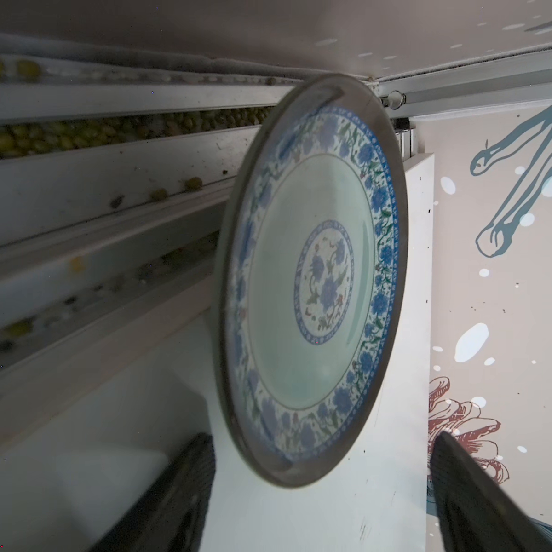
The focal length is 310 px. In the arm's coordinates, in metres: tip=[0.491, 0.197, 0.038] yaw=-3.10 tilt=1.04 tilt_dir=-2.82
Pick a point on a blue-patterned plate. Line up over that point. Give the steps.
Blue-patterned plate: at (311, 281)
Spot straight below the gripper: (266, 424)
Error right in the picture ≈ 0.039 m
Error up in the picture ≈ 0.036 m
Picture right, in the arm's axes = (cos(yaw), sin(yaw)) = (cos(-3.10), sin(-3.10)) = (-0.999, -0.042)
Picture up, in the arm's axes = (-sin(yaw), cos(yaw)) = (0.042, -0.999)
Move = error right · picture right + error up · picture up = 0.039 · (-0.999, -0.042) + 0.036 · (0.042, -0.999) = (-0.037, -0.038) m
Goal = tip + move = (0.491, 0.197) + (-0.037, -0.038) = (0.454, 0.159) m
Length of the move = √((-0.037)² + (-0.038)²) = 0.053 m
Already lined up (within 0.02 m)? 0.053 ≥ 0.02, so no
